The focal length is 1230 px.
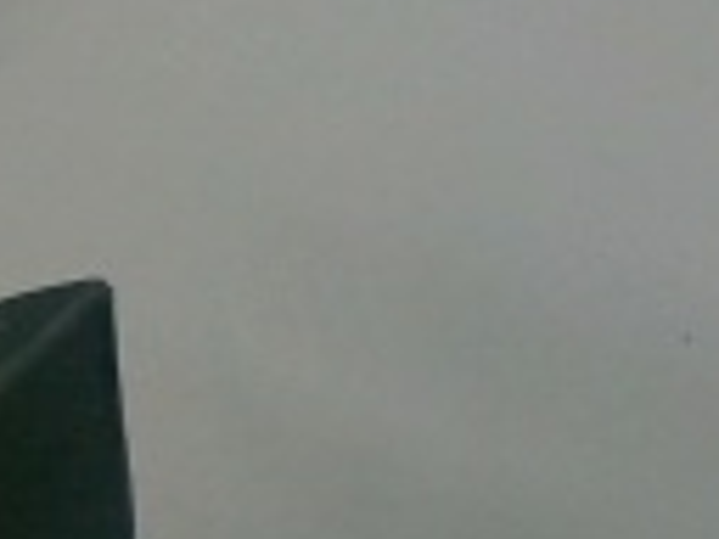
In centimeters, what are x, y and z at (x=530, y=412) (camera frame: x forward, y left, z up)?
(14.8, -2.1, -1.7)

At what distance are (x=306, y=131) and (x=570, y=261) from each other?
0.05 meters

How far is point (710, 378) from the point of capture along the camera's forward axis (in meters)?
0.15

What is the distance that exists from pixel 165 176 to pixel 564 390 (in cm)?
6.9

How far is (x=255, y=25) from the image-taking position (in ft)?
0.65

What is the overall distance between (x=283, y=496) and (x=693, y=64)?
87 millimetres

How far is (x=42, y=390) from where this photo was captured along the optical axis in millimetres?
81

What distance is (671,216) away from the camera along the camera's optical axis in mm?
162

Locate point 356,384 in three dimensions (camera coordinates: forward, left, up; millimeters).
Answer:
(156, 0, -14)

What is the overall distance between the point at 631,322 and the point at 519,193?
26 mm

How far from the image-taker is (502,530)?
5.52 inches

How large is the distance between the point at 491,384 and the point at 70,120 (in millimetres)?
81

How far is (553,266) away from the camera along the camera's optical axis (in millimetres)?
160

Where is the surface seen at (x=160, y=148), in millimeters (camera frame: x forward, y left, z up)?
(187, 28, 18)

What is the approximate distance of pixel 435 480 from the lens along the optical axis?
0.478 feet

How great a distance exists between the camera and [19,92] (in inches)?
7.84

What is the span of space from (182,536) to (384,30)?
85mm

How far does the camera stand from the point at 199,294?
16.9cm

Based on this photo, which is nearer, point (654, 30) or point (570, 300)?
point (570, 300)
